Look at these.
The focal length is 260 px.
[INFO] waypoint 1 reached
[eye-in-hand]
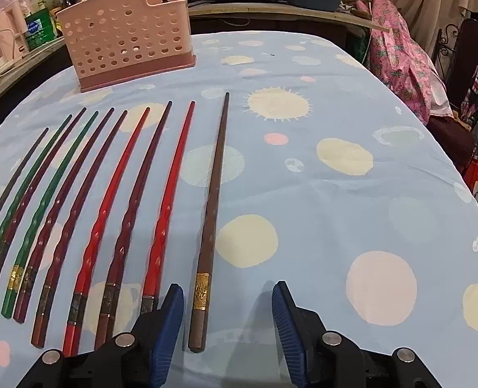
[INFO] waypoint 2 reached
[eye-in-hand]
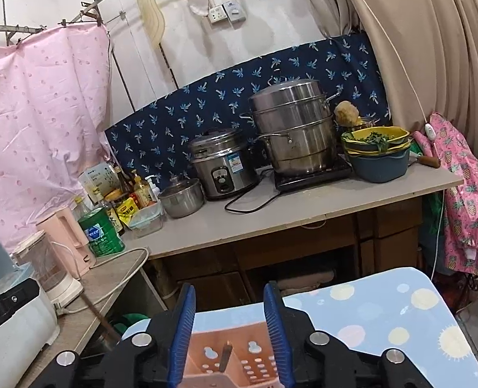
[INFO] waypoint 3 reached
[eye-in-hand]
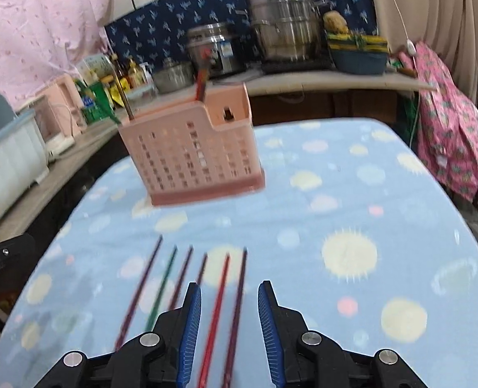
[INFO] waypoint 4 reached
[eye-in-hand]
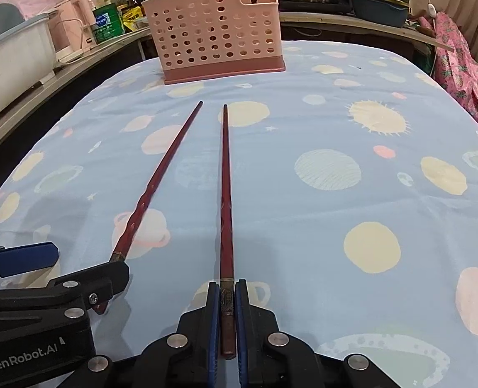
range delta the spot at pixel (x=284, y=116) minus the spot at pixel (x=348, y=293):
12.3 centimeters
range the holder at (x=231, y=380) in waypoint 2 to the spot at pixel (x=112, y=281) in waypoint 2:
56.4 centimeters
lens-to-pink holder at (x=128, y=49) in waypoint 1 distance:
29.5 centimeters
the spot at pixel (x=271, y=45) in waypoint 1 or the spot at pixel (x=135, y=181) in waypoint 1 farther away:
The spot at pixel (x=271, y=45) in waypoint 1
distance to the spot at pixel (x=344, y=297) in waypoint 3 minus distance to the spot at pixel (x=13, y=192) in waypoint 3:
-21.9 centimeters
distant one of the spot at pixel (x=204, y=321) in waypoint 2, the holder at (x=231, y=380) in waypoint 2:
The spot at pixel (x=204, y=321) in waypoint 2
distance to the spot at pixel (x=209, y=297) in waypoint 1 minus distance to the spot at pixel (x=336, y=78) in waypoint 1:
-17.7 centimeters
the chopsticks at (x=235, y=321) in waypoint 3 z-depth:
21.6 centimeters
